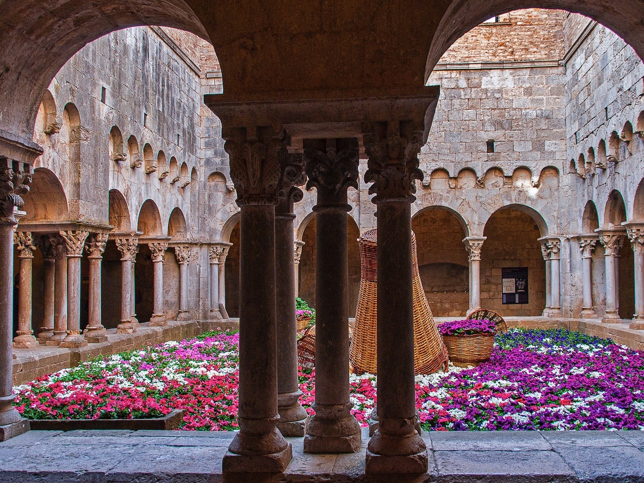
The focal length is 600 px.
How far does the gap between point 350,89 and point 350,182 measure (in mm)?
915

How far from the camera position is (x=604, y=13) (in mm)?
4223

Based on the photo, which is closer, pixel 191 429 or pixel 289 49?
pixel 289 49

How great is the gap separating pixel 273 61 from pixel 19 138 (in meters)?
2.50

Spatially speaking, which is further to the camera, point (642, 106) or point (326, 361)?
point (642, 106)

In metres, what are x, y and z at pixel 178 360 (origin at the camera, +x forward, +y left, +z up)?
(10.12, 2.44, -2.02)

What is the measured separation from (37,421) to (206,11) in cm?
390

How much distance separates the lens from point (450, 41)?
445 centimetres

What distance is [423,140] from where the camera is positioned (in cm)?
392

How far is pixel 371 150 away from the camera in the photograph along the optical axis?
3691 millimetres

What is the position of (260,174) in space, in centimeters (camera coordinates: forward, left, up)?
(371, 38, 42)

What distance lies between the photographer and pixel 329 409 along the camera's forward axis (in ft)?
13.4

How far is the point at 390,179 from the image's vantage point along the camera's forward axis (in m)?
3.66

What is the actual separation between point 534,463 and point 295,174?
2.40 meters

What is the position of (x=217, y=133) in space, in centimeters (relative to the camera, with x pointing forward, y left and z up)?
(1547, 272, 280)

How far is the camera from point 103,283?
1727 cm

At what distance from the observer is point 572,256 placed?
14.4 m

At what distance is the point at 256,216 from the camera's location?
12.2 feet

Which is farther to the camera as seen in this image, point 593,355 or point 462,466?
point 593,355

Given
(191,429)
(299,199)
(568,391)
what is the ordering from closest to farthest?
(299,199), (191,429), (568,391)

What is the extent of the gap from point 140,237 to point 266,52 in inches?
417

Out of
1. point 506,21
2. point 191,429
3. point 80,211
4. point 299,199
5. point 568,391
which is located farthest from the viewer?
point 506,21

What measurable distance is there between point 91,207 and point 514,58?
430 inches
